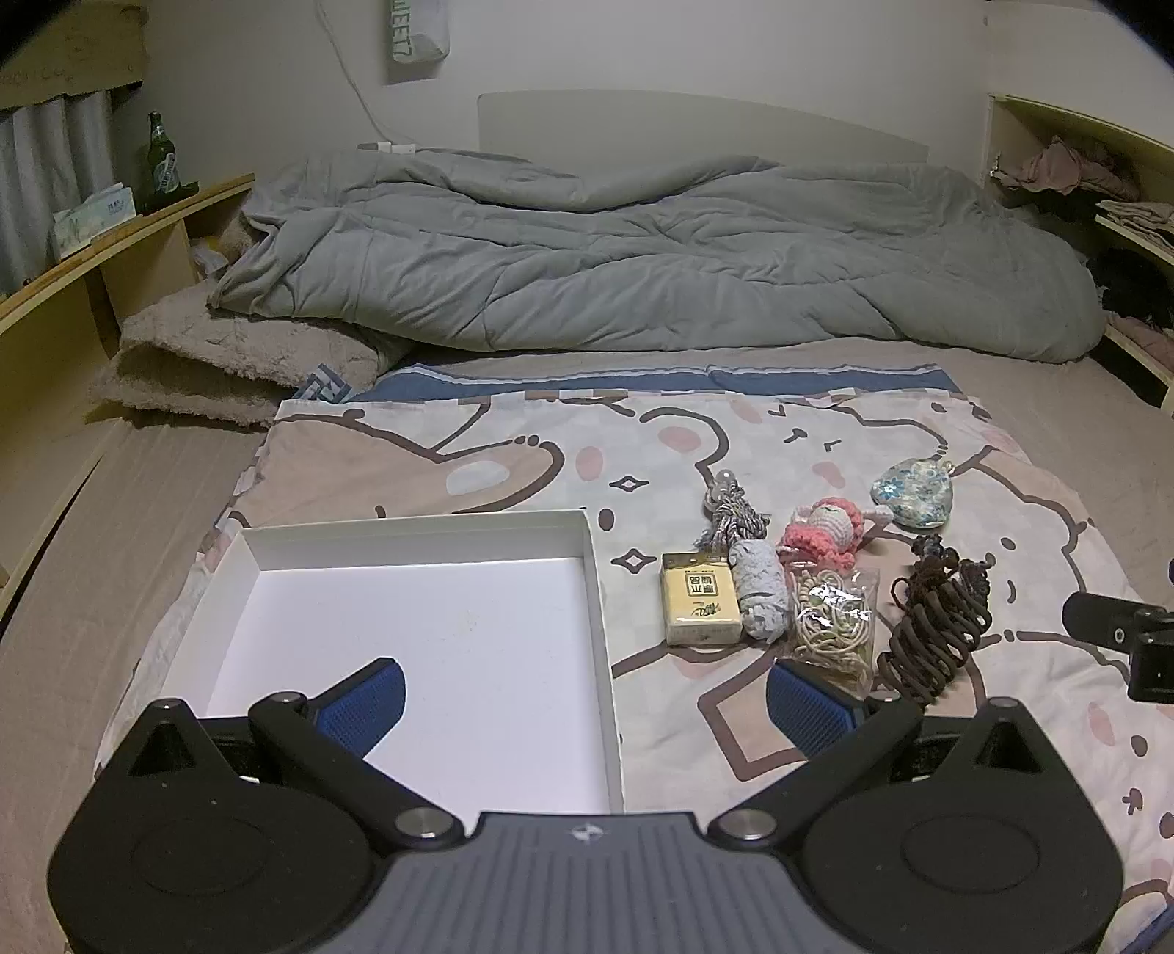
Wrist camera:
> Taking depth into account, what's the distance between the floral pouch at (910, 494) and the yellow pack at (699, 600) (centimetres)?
about 28.0cm
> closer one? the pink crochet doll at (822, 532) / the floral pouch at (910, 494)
the pink crochet doll
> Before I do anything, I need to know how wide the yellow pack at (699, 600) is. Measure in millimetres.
about 56mm
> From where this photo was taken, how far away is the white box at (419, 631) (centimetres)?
about 40.7cm
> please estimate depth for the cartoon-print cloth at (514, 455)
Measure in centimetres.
about 56.6cm
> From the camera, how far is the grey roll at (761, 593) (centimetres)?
about 38.5cm
